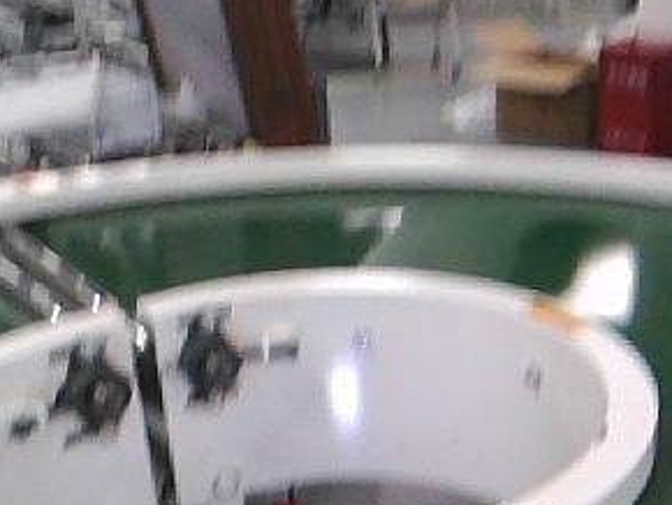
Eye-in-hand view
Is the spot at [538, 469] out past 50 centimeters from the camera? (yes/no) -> Yes
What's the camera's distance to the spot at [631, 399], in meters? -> 0.876 meters
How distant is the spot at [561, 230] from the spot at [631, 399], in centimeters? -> 56.6 centimeters
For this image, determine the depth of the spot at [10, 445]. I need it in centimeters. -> 103.7 centimeters
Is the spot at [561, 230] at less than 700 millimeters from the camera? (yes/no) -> No
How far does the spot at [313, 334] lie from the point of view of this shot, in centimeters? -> 117.2 centimeters
